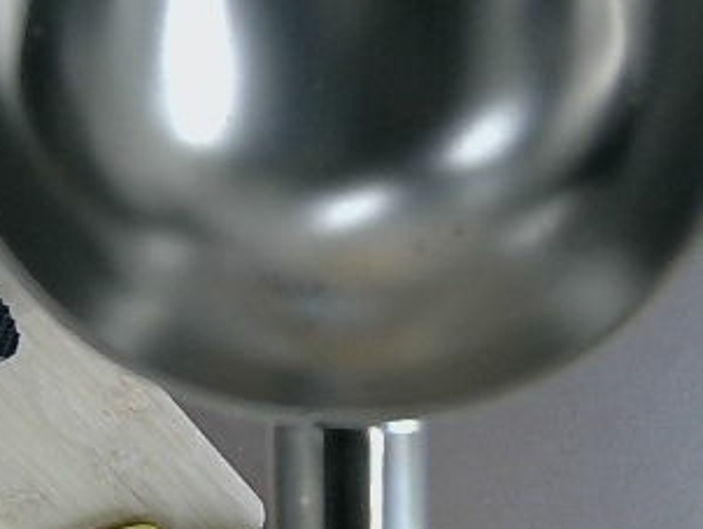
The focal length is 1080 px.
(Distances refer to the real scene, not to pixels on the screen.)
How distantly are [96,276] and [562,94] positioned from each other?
56mm

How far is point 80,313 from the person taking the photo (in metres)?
0.117

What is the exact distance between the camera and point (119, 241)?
0.117 meters

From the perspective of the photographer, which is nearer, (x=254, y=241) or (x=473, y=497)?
(x=254, y=241)

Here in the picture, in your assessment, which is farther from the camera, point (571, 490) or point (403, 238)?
point (571, 490)

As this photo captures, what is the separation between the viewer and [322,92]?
4.61 inches

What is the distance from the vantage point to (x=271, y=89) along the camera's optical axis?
11.7 centimetres

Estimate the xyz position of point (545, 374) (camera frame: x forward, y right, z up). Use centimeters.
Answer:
(12.5, 2.2, -1.2)

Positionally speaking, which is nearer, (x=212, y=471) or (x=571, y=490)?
(x=212, y=471)

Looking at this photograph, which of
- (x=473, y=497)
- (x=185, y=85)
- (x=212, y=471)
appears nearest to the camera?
(x=185, y=85)

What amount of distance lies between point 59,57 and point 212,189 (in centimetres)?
2.3

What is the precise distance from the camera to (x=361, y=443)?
11.1 centimetres

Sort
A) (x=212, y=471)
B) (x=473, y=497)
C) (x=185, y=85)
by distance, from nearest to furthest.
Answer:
(x=185, y=85) < (x=212, y=471) < (x=473, y=497)

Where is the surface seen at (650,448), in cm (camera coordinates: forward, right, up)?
(46.0, 12.2, -7.6)

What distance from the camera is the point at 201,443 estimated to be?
423 millimetres

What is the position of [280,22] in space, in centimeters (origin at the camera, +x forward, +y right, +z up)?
(11.8, -0.8, 2.7)

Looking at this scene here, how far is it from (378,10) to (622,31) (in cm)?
2.9

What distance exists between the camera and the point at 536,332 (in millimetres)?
123

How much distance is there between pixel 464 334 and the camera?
0.120 meters

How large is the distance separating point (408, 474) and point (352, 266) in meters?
0.023

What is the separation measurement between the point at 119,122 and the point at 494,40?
42 millimetres

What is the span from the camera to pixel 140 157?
0.117 meters
